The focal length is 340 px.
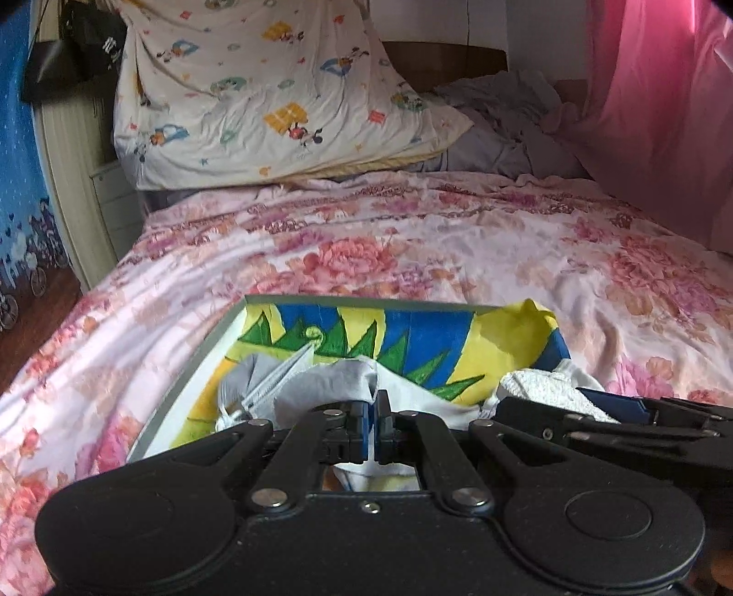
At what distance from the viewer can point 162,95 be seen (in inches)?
32.01

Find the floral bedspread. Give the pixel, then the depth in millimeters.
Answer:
(458, 238), 590 millimeters

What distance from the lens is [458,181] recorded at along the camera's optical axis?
840 millimetres

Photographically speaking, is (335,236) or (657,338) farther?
(335,236)

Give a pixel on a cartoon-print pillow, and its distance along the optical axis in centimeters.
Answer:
(257,91), 88.5 centimeters

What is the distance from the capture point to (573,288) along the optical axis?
0.43m

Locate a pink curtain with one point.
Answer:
(664, 91)

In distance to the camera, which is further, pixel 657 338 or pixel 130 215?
pixel 130 215

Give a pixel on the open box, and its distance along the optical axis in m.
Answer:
[320, 303], 0.401 m

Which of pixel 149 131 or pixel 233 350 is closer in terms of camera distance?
pixel 233 350

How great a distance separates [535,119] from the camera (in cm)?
98.0

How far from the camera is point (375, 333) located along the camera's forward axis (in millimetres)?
377

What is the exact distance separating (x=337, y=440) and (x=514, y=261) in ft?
1.62

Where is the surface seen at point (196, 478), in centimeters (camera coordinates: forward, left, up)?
(6.0, 3.8, -3.5)

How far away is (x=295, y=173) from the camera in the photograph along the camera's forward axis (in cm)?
86.4

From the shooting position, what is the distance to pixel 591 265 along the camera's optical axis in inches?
19.31

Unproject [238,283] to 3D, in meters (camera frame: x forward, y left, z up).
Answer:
(0.508, 0.210, 0.051)

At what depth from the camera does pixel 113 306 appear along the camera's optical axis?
46.5 centimetres

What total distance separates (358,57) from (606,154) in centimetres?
86.3

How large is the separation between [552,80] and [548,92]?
13.7 centimetres

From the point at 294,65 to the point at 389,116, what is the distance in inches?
17.63
